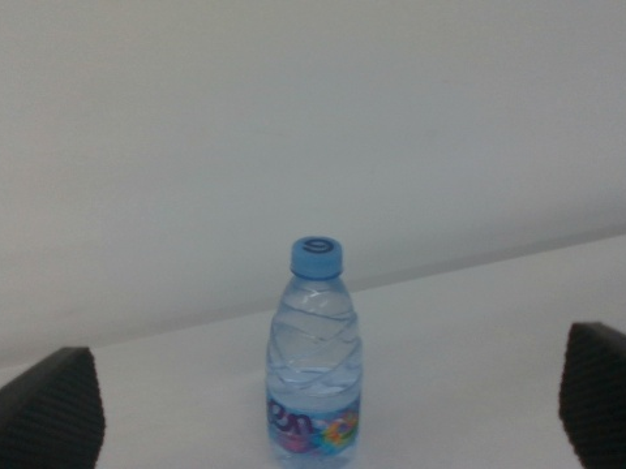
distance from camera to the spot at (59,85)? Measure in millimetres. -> 474mm
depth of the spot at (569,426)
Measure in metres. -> 0.096m
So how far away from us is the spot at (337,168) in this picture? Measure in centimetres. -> 62.1cm
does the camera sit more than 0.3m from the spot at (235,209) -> yep
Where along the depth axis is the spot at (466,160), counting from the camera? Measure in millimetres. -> 685mm
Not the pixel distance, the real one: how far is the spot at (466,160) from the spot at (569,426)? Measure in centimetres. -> 61.5cm
